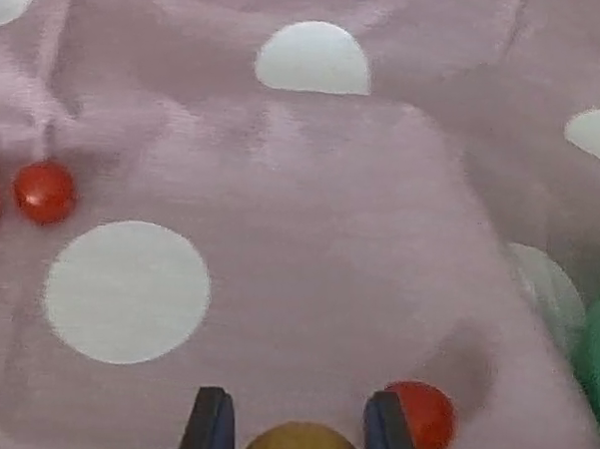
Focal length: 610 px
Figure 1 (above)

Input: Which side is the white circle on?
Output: left
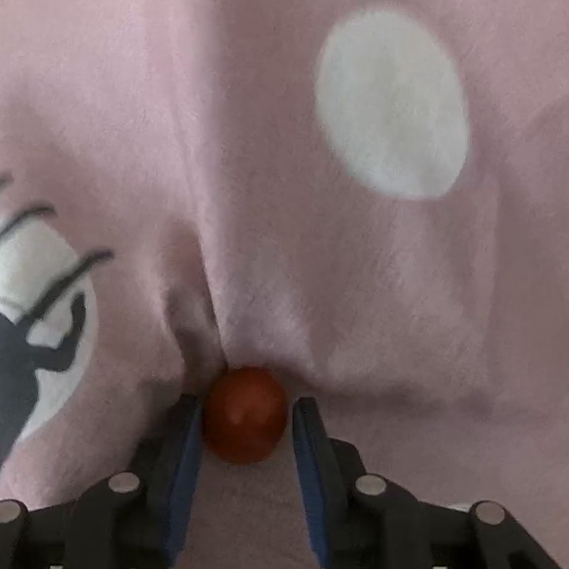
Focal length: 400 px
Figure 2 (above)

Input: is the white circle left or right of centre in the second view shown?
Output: right
